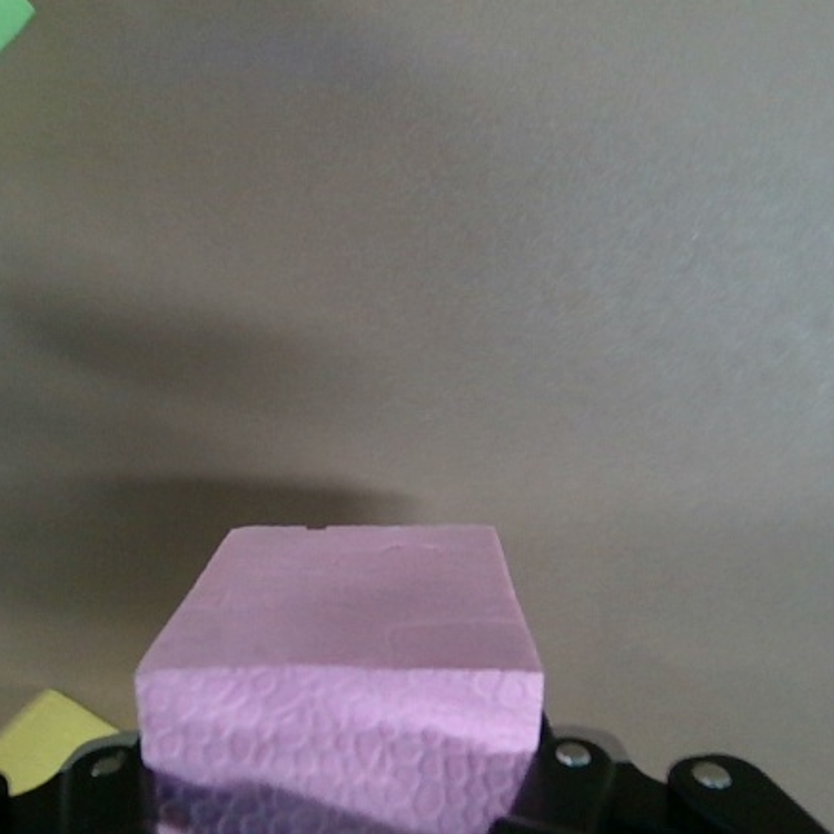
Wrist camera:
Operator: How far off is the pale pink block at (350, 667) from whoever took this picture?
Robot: 10.7 centimetres
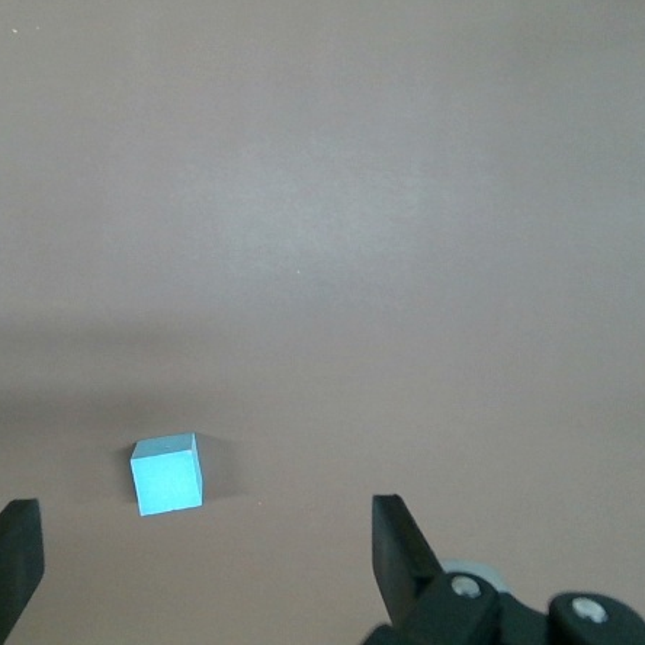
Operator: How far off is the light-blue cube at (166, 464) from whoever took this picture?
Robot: 54.8 centimetres
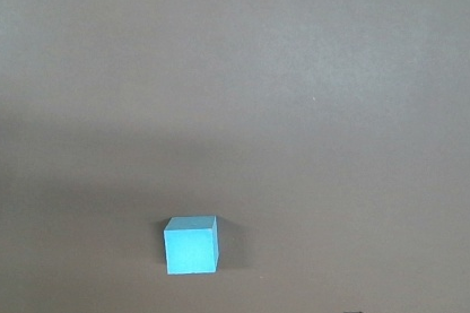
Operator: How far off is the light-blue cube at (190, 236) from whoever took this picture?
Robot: 54.5 centimetres
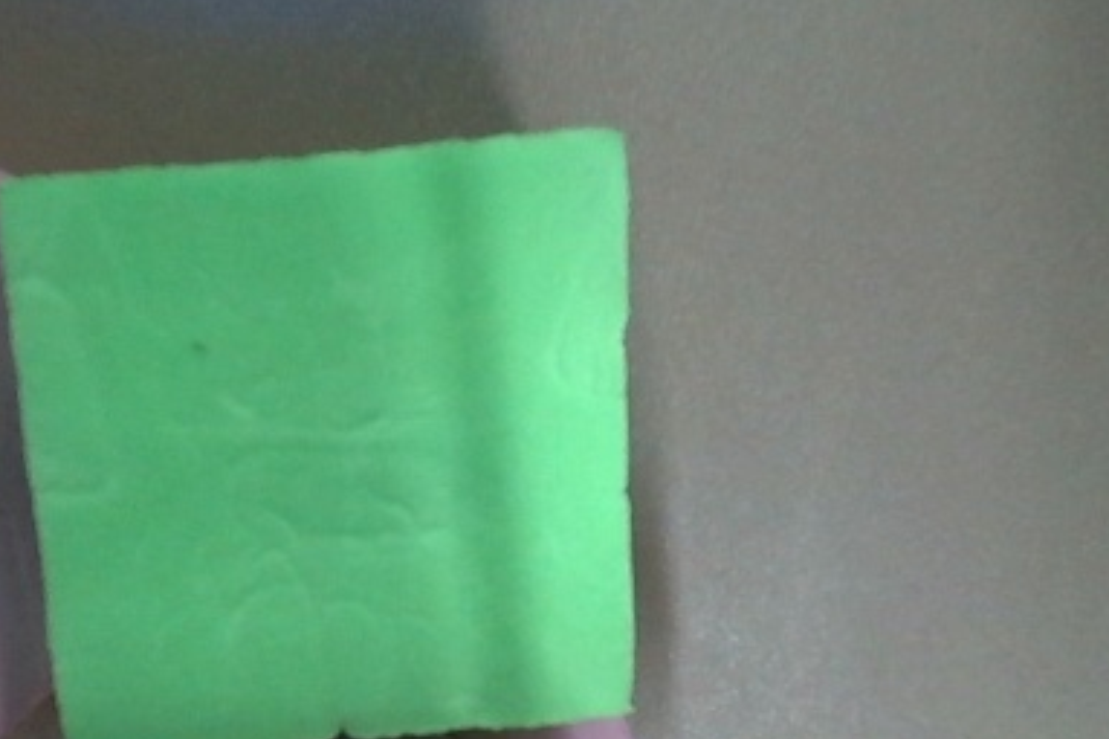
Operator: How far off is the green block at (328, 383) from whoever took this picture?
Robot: 10.9 centimetres
